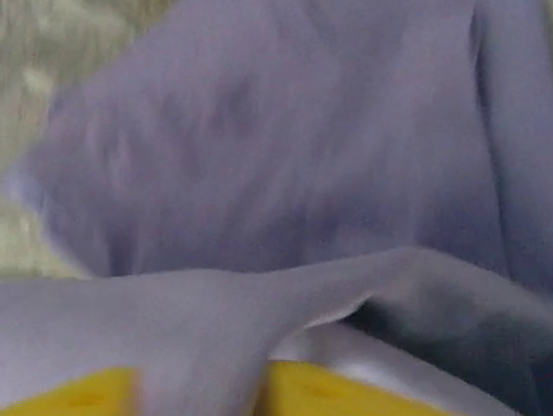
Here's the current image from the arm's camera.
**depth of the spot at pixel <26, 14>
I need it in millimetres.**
324 mm from the camera.

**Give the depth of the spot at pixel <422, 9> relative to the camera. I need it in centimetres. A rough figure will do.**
Close to 20 cm.

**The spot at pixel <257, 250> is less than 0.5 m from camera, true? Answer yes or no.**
yes

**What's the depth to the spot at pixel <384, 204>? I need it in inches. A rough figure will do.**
The camera is 8 in from the spot at pixel <384, 204>.

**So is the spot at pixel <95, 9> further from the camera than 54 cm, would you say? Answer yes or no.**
no

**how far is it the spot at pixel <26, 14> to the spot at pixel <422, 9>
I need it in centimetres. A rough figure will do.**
Somewhere around 24 cm.

